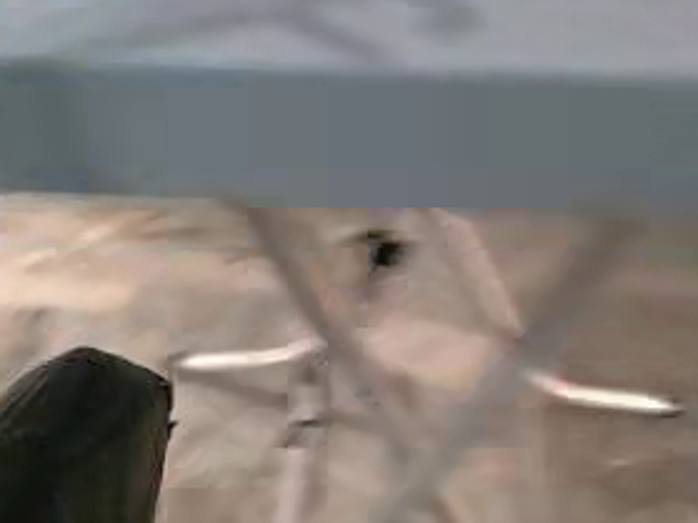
1. How far away does pixel (268, 1) sit from the point where this was shot?
A: 26.5 cm B: 12.4 cm C: 5.8 cm
A: 26.5 cm
2. Work out how far pixel (98, 73) is from the camera's viewpoint.
A: 14.5 cm B: 23.7 cm C: 8.8 cm
B: 23.7 cm
3. Camera distance of pixel (143, 128)?
A: 23.8 cm B: 15.5 cm C: 36.6 cm
A: 23.8 cm
4. What distance is pixel (243, 6) from the camera at?
A: 13.3 cm B: 26.4 cm C: 52.5 cm
B: 26.4 cm
